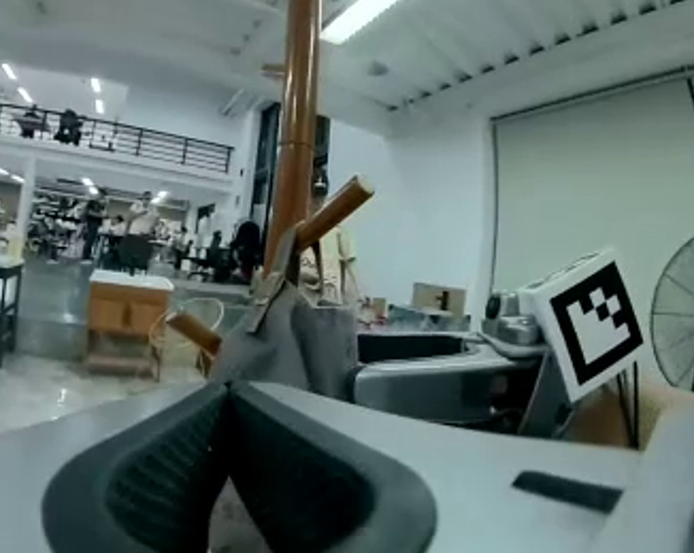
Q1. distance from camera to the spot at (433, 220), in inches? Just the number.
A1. 144.0

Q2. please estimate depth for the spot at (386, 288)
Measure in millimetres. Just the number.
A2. 4117

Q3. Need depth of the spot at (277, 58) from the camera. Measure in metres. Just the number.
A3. 2.662

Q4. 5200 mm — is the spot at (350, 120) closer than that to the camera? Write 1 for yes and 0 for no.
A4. 1

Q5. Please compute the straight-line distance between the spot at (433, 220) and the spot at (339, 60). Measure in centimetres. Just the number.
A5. 194.3

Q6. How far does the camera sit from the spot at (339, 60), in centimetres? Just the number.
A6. 286.9

